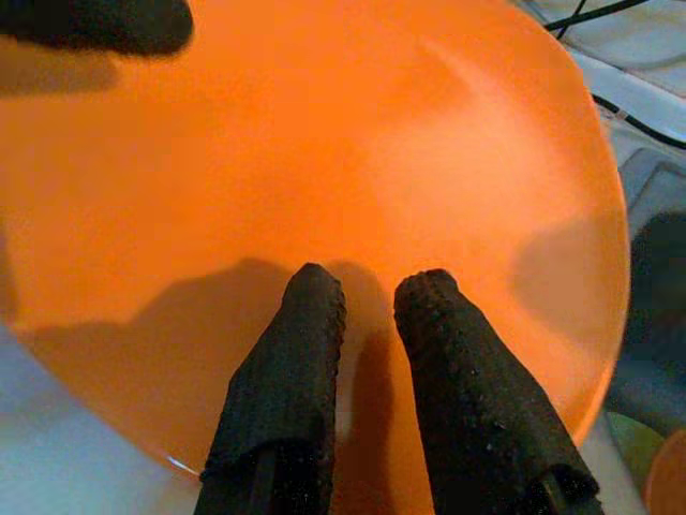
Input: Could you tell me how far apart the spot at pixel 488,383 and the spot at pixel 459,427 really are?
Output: 0.8 centimetres
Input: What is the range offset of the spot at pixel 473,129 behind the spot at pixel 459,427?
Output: 10.4 centimetres
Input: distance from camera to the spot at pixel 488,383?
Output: 6.3 centimetres
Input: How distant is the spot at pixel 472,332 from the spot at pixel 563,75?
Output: 15.2 centimetres
